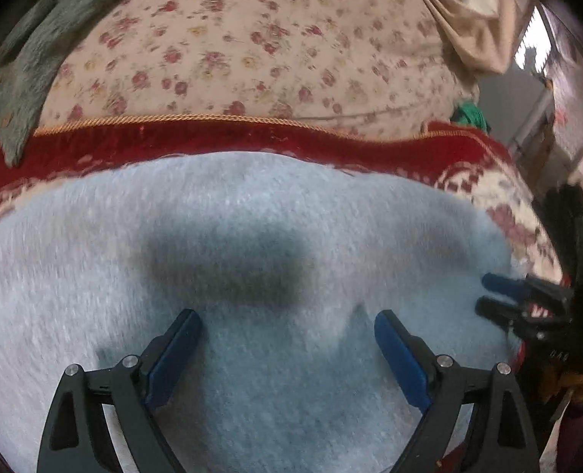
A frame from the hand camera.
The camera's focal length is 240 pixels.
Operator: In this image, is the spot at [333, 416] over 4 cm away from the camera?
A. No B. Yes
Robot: B
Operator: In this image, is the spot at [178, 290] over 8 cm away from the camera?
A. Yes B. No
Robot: A
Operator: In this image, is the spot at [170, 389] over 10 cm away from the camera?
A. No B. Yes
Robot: A
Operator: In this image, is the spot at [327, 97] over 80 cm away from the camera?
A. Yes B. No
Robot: B
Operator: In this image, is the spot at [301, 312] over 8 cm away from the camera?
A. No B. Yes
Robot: B
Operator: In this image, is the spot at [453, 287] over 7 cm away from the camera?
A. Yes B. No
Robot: A
